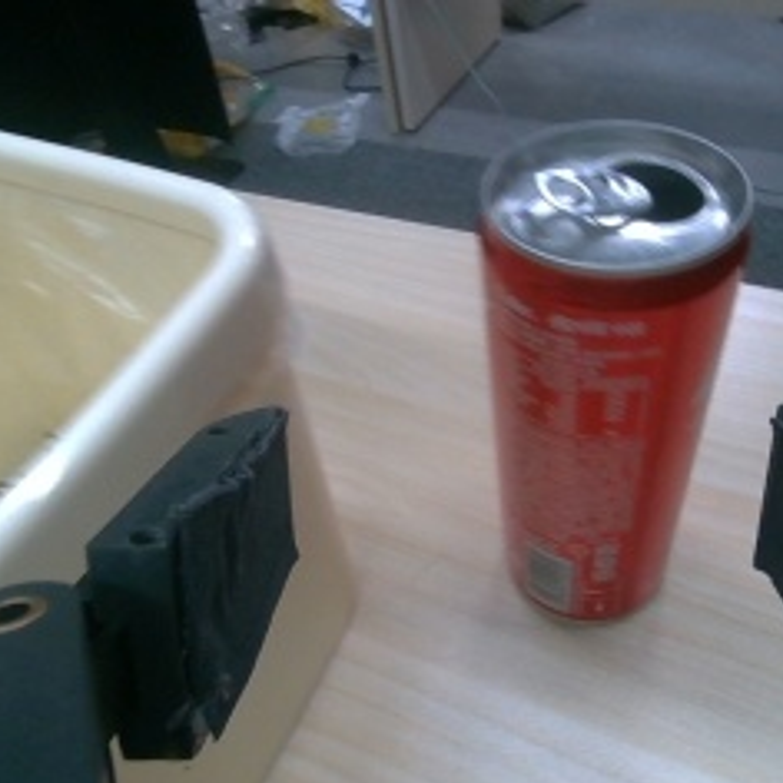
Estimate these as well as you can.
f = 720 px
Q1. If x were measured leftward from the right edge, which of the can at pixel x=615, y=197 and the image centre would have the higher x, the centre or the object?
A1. the centre

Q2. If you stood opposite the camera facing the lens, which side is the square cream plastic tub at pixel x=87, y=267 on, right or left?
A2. right

